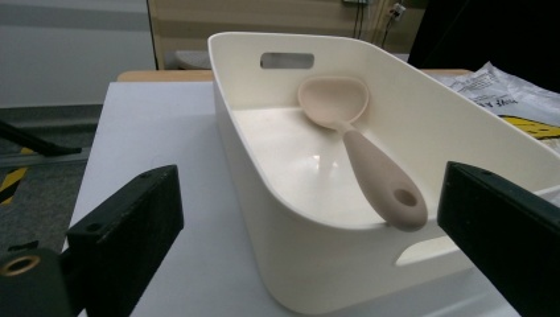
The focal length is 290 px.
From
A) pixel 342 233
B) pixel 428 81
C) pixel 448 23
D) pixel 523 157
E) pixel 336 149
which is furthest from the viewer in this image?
pixel 448 23

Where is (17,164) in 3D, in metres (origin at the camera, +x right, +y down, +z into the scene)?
(-0.994, 0.022, 1.077)

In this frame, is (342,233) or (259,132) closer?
(342,233)

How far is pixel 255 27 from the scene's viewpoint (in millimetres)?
1407

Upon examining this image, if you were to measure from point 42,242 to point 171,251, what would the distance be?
2.987ft

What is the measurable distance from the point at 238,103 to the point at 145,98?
119 millimetres

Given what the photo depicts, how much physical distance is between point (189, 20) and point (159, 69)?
27.2 centimetres

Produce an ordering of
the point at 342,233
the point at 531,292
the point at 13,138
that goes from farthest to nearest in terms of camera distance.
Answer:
the point at 13,138 > the point at 342,233 > the point at 531,292

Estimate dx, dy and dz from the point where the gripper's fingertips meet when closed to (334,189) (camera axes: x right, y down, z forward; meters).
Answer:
(0.041, 0.021, 0.156)

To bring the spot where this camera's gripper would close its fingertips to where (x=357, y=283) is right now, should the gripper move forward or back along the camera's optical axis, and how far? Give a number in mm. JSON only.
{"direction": "forward", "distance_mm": 42}

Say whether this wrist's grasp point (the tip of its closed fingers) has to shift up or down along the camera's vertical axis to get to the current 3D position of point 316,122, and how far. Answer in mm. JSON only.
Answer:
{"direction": "up", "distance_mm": 51}

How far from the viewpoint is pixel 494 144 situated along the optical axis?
22.0 centimetres

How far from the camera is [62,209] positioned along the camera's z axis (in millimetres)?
939

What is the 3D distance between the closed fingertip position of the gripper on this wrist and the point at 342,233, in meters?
0.028

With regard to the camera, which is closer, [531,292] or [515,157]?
[531,292]

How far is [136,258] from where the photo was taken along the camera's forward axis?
0.070m

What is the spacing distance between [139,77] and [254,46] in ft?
0.772

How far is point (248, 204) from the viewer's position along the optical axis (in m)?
0.186

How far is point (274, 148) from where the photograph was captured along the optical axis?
31.0 cm

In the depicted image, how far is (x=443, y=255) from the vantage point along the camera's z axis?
171 mm

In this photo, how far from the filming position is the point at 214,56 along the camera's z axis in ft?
0.968

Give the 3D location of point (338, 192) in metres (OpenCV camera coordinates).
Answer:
(0.054, 0.031, 0.267)

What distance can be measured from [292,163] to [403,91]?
142 mm

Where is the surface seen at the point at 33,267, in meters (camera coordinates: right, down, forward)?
(-0.046, 0.020, 0.053)

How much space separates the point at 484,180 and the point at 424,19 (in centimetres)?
167.7

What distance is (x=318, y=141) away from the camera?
32.8 cm

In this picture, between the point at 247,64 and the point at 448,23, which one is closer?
the point at 247,64
